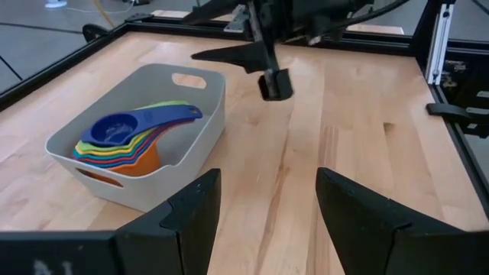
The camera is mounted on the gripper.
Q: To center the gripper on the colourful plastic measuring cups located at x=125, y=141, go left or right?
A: Left, judging by the image.
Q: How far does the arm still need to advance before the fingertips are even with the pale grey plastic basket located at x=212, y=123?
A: The pale grey plastic basket located at x=212, y=123: 20.6 cm.
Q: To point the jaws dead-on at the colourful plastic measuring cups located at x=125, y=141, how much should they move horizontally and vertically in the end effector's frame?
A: The in-plane displacement from the gripper axis to the colourful plastic measuring cups located at x=125, y=141 amounts to 13.7 cm left and 3.4 cm down.
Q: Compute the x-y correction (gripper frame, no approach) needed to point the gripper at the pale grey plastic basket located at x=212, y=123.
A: The alignment correction needed for the pale grey plastic basket located at x=212, y=123 in the gripper's own frame is 5.5 cm left and 3.2 cm down.
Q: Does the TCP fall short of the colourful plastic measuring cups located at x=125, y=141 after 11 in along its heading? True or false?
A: False
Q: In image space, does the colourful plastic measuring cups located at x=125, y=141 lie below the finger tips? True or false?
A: False.
